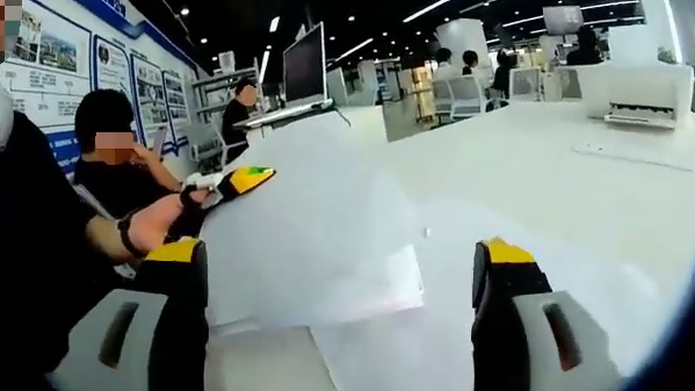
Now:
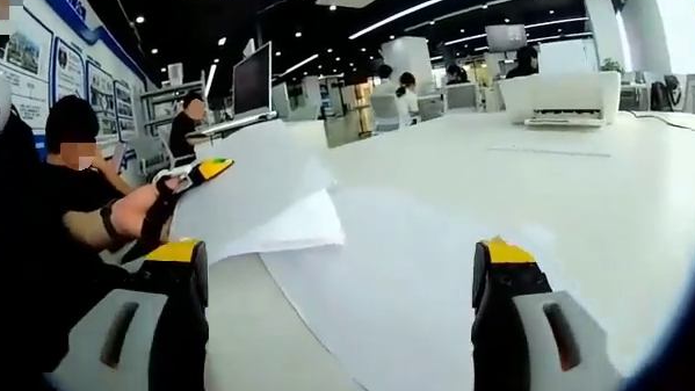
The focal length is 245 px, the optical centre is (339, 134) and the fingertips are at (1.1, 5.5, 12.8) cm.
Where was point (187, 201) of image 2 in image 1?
[216, 219]
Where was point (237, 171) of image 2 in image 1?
[279, 183]
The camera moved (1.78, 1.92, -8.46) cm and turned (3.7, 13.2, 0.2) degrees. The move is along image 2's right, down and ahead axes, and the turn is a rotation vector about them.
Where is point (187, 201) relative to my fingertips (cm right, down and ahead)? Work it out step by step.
In image 1: (216, 219)
Lens distortion: too large to triangulate
Depth by eye ~ 27.7 cm
Right of the camera ~ -20.6 cm
Down from the camera ~ 9.0 cm
Offset = (right, down, depth) - fingertips = (-20.6, 9.0, 27.7) - (1.1, 5.5, 12.8) = (-21.7, 3.5, 14.9) cm
Between the fingers? no
